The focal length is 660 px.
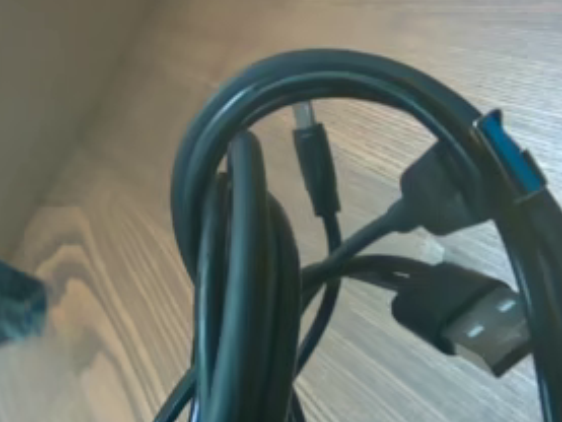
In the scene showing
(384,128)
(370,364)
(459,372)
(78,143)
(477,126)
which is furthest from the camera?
(78,143)

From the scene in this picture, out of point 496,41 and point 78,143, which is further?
point 78,143

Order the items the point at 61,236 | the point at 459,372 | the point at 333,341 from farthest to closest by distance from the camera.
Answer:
the point at 61,236 → the point at 333,341 → the point at 459,372

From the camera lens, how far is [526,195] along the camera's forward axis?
10.6 cm

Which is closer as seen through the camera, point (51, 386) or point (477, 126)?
point (477, 126)

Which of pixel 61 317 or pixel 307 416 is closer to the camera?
pixel 307 416

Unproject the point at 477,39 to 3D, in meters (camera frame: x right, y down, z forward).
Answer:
(0.108, -0.094, 0.382)

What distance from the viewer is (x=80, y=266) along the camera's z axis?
650 mm

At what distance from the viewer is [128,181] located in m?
0.65

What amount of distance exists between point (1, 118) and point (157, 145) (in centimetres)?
26.3

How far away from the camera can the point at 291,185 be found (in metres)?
0.44

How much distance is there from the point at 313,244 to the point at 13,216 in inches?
21.93

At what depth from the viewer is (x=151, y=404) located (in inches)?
18.20

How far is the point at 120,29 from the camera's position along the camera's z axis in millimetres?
802

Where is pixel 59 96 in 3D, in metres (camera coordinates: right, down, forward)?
(-0.273, -0.141, 0.794)

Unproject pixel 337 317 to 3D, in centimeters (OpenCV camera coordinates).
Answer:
(3.0, 5.9, 36.6)

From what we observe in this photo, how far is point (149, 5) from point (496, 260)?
624 millimetres

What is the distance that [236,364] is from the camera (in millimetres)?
76

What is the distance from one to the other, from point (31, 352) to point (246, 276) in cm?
64.6

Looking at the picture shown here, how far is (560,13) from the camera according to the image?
1.143 feet

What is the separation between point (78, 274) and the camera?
648 millimetres

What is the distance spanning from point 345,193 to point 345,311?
3.04 inches

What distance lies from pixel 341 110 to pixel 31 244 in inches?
19.83
